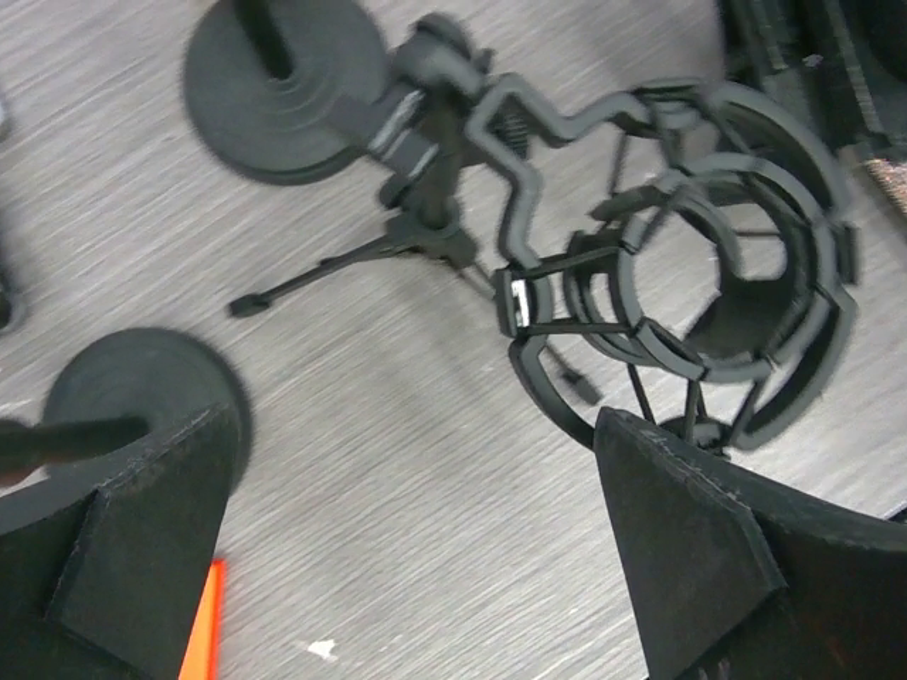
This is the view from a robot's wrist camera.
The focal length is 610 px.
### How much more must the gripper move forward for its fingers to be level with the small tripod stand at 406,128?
4.6 cm

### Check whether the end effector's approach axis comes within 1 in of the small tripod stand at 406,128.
No

